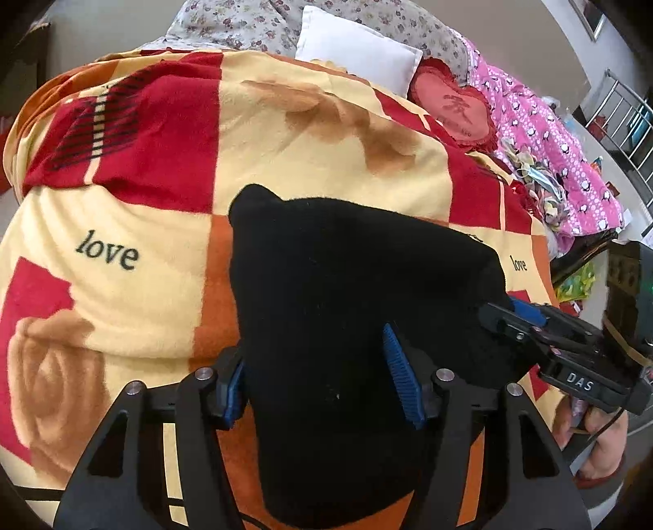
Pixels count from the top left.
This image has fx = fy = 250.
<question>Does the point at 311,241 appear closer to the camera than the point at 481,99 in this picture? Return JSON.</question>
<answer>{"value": true}</answer>
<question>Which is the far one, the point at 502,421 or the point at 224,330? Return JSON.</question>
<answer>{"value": "point at 224,330"}</answer>
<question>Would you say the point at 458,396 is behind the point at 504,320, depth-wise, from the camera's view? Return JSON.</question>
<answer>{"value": false}</answer>
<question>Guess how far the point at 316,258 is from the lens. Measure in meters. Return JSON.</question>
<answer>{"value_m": 0.105}</answer>
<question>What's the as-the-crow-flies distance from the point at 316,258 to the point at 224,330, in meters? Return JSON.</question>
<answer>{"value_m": 0.074}</answer>
